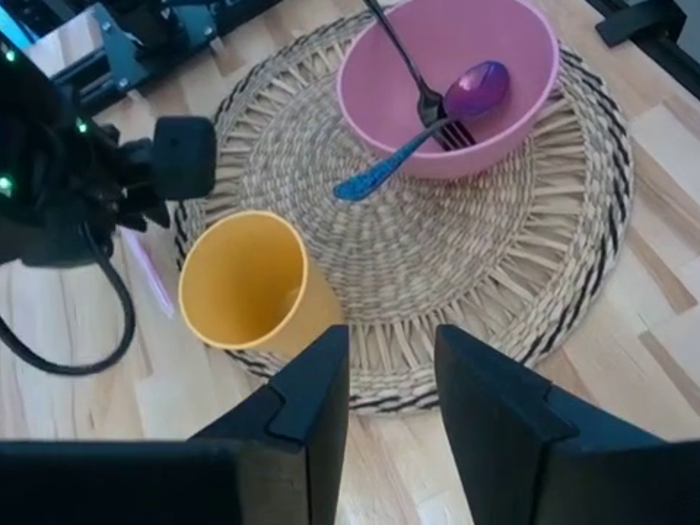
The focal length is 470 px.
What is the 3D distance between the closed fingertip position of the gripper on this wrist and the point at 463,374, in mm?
26

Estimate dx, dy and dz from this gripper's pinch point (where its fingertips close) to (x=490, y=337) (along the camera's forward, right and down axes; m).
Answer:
(0.217, 0.087, 0.032)

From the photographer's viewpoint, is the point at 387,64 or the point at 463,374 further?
the point at 387,64

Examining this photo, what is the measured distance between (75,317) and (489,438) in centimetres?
46.2

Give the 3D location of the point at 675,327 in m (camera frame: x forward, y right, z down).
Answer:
(0.298, 0.209, 0.042)

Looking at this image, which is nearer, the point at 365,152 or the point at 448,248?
the point at 448,248

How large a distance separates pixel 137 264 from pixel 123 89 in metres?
0.206

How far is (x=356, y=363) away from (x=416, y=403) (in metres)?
0.052

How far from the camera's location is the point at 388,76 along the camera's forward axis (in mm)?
377

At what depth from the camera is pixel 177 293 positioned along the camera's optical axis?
41.9cm

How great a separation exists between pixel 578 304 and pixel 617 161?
11.4 centimetres

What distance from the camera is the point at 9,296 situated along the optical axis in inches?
18.73

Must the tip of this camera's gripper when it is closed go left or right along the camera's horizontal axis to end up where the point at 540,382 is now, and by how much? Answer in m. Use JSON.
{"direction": "right", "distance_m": 0.020}

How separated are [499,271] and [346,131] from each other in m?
0.187

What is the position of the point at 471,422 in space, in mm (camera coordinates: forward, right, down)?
(82, 21, 28)

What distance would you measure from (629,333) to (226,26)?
493 millimetres

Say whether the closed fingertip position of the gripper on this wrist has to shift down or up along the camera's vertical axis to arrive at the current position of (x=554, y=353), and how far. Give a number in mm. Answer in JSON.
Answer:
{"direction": "down", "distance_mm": 41}

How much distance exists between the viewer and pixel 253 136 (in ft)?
1.501

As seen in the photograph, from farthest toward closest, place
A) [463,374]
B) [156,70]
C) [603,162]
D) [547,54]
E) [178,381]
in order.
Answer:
[156,70], [178,381], [603,162], [547,54], [463,374]

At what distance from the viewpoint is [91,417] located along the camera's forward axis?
396mm

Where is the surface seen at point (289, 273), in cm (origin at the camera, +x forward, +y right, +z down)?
(33.9, -4.3, 0.8)

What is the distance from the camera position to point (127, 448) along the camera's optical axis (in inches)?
1.38

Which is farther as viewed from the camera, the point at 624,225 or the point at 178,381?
the point at 178,381

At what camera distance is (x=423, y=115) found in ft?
1.210

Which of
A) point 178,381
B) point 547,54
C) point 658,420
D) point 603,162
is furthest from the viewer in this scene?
point 178,381

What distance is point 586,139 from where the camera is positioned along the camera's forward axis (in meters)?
0.359

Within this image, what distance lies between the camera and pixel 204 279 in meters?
0.293
